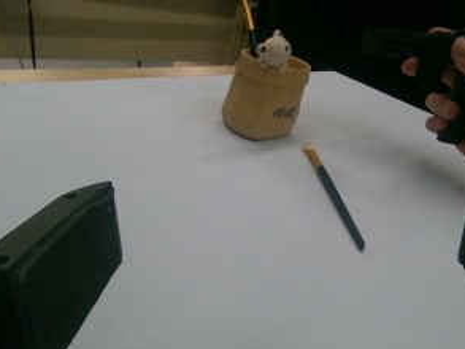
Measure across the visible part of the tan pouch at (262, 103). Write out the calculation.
Actual size ~ 7.4 cm
Opposite edges: (251, 139), (274, 66)
Size in the image = sqrt((274 - 251)**2 + (139 - 66)**2) = 77 px
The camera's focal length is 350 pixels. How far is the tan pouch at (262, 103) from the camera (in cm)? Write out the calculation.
Depth = focal length * actual size / size in the image = 350 * 7.4 / 77 = 33.6 cm
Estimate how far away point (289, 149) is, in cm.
36.2
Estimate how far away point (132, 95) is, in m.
0.39
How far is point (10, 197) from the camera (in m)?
0.21
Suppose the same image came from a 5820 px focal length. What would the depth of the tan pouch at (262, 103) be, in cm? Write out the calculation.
Depth = focal length * actual size / size in the image = 5820 * 7.4 / 77 = 559.3 cm
